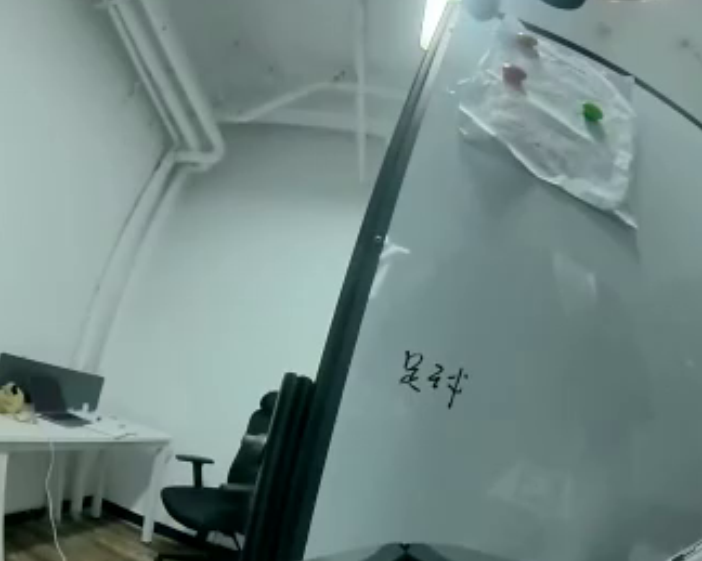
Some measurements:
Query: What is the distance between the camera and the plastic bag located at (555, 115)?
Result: Approximately 32.7 centimeters
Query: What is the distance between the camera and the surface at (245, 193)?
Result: Approximately 260.3 centimeters
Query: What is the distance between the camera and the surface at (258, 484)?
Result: Approximately 18.0 centimeters
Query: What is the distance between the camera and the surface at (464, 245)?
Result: Approximately 25.7 centimeters
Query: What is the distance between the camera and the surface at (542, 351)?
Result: Approximately 22.0 centimeters
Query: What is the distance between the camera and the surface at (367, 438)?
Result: Approximately 19.9 centimeters
